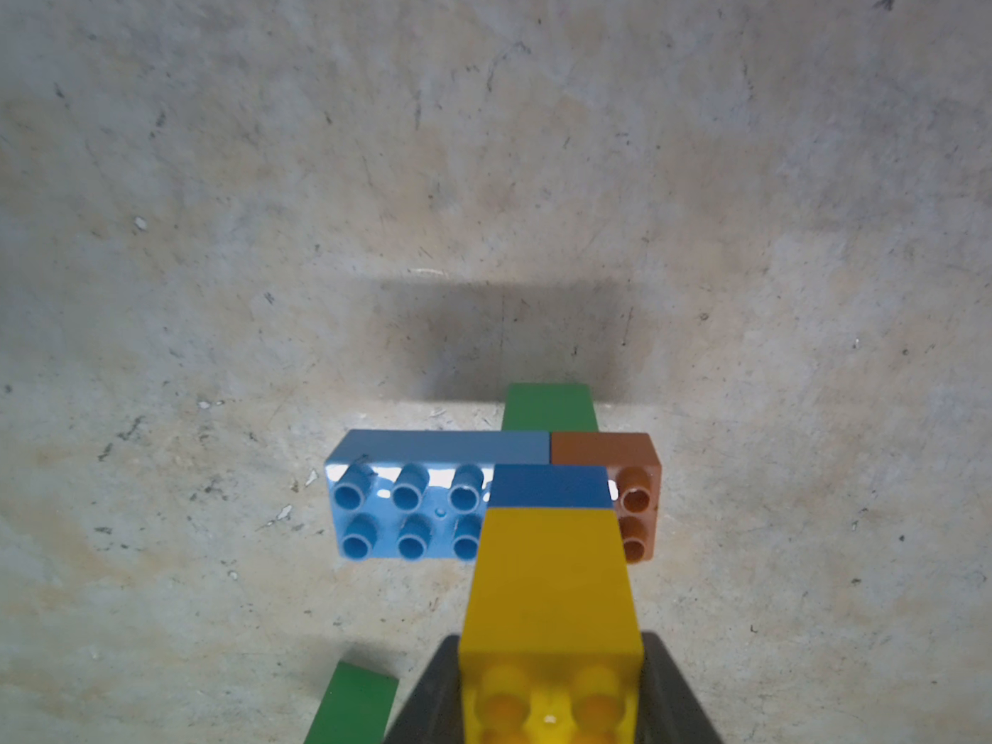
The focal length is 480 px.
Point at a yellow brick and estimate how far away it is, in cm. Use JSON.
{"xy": [552, 651], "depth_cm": 8.3}
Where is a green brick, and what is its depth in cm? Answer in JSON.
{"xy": [543, 405], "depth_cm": 17.5}
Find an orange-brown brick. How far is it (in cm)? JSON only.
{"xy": [623, 453], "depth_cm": 14.6}
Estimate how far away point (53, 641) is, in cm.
23.2
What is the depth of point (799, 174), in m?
0.16
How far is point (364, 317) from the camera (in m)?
0.18
